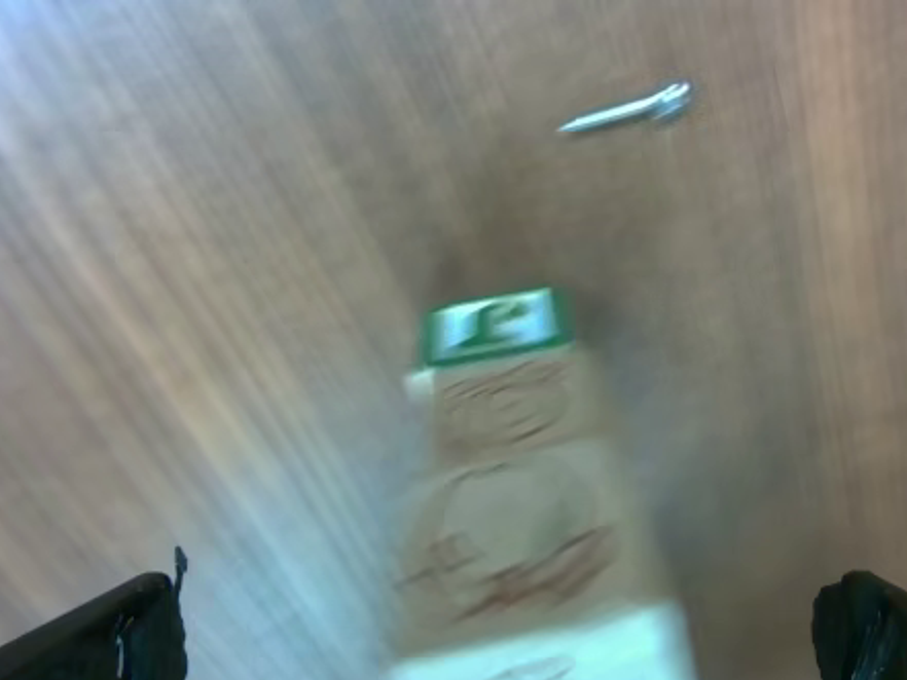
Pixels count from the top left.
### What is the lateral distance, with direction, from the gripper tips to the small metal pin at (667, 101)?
1.2in right

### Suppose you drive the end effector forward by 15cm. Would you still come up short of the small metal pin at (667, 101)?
no

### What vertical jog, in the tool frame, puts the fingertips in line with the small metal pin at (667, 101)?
2.5in up

